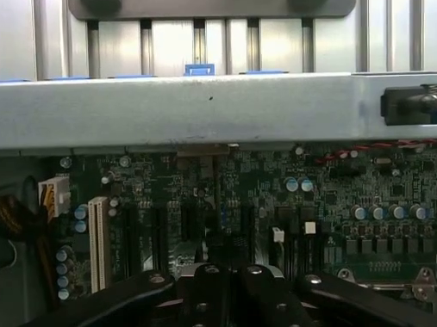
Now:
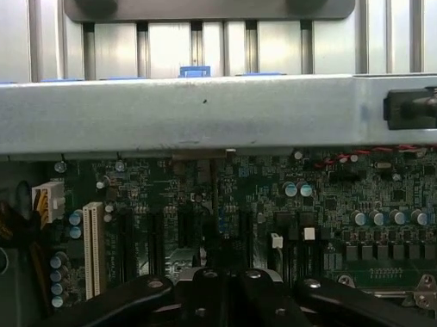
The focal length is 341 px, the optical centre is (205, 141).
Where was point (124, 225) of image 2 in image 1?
[128, 219]
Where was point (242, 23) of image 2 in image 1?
[244, 21]
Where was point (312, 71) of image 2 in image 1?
[313, 69]
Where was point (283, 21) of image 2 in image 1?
[284, 19]
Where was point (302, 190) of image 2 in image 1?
[303, 185]
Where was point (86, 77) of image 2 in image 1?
[91, 74]
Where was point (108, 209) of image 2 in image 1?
[113, 204]
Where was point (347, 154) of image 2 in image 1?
[347, 150]
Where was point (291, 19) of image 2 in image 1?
[293, 17]
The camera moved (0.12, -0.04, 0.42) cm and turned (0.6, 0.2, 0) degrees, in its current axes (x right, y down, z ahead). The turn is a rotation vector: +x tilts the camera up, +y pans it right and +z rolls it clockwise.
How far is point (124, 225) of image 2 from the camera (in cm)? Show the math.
Same point in image 1: (128, 219)
Lens distortion: small
Without the rotation = (128, 219) rotated by (-0.6, -0.2, 0) degrees = (127, 223)
Parallax in x = 127 - 124 = 3 px, too small to triangulate
Estimated depth ≈ 22.8 cm
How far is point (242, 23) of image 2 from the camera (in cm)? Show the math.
Same point in image 1: (244, 21)
Lens distortion: small
Without the rotation = (244, 21) rotated by (-0.6, -0.2, 0) degrees = (243, 25)
Parallax in y = 25 - 23 = 2 px, too small to triangulate
Estimated depth ≈ 24.6 cm
